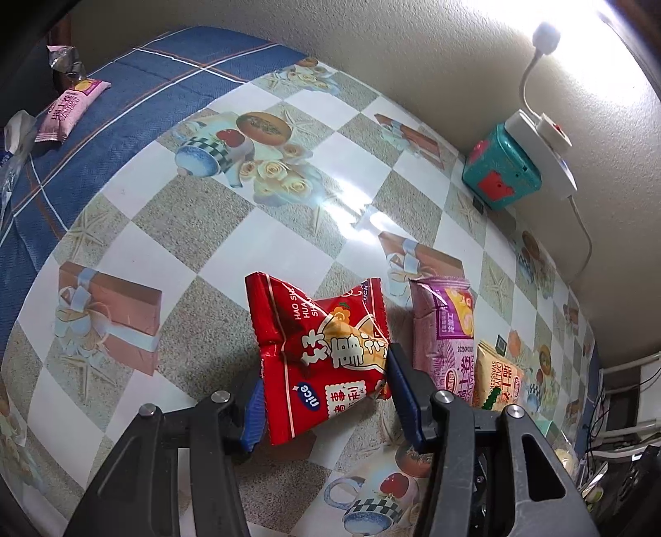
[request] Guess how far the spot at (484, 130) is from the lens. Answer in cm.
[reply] 24.5
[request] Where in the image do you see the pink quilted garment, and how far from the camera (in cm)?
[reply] no pink quilted garment in view
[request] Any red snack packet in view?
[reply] yep
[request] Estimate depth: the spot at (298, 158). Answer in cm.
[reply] 18.5
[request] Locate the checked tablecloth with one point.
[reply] (173, 215)
